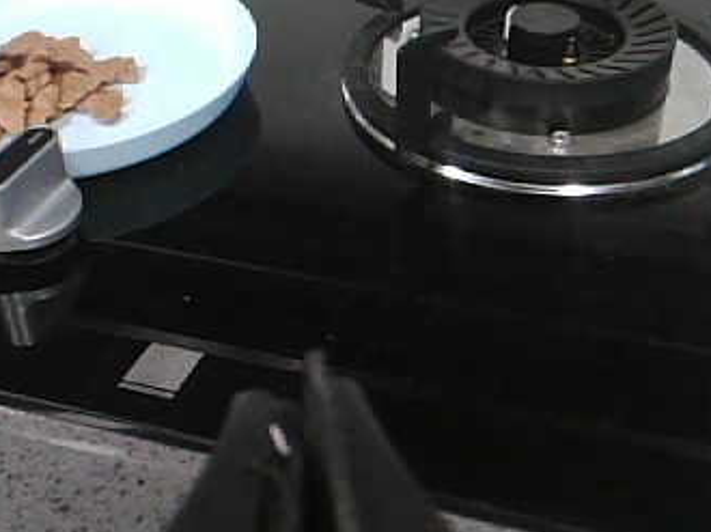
| the meat at x=1, y=89 distance from viewpoint | 44.4 cm |
| estimated 3D distance, the plate at x=175, y=11 to the meat at x=1, y=89 | 11.2 cm |
| distance camera to the plate at x=175, y=11 | 52.2 cm |
| depth at the spot at x=201, y=434 | 32.5 cm |
| the spot at x=649, y=408 camera range | 33.5 cm |
